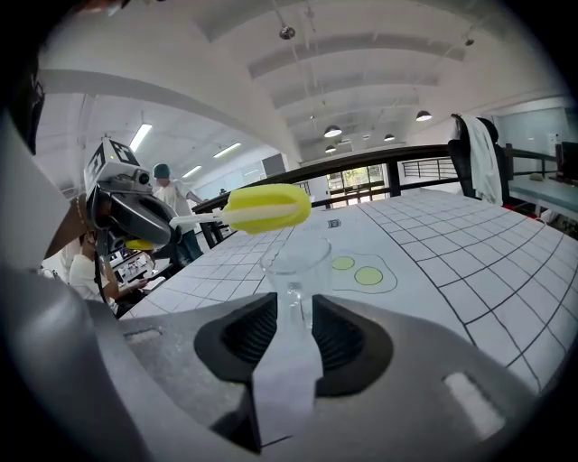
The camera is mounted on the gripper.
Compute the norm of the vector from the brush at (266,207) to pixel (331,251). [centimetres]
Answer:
~22.6 centimetres.
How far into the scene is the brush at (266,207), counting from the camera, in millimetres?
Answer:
~127 millimetres.
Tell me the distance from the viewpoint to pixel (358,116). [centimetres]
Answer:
~381.0 centimetres.
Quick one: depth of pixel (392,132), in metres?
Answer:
~4.090 metres.
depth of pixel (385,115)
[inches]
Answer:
~138.8 inches.
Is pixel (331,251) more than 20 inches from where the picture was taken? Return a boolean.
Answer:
False
